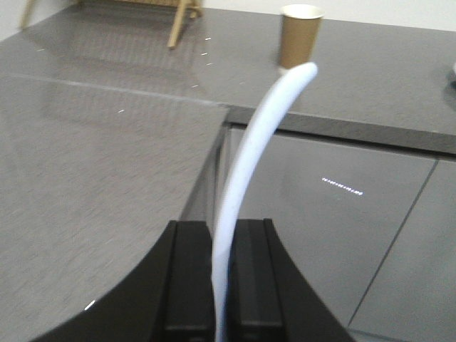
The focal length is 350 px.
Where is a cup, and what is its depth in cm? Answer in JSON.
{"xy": [301, 19], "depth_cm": 70.4}
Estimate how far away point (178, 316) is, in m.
0.08
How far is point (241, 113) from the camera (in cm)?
69.8
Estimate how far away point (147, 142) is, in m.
0.59
